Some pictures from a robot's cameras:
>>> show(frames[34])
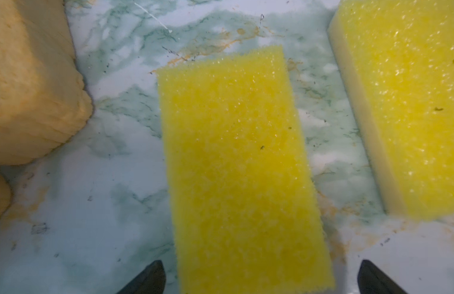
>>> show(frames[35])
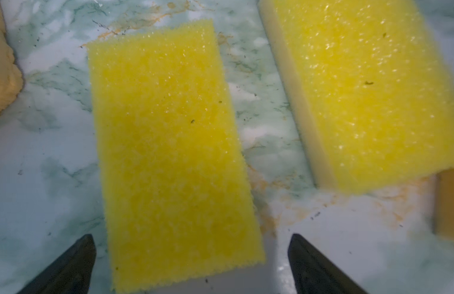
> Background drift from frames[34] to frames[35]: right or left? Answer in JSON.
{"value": "left"}
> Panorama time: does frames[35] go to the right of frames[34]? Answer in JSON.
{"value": "yes"}
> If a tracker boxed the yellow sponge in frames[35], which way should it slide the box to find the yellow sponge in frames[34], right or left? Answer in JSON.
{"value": "right"}
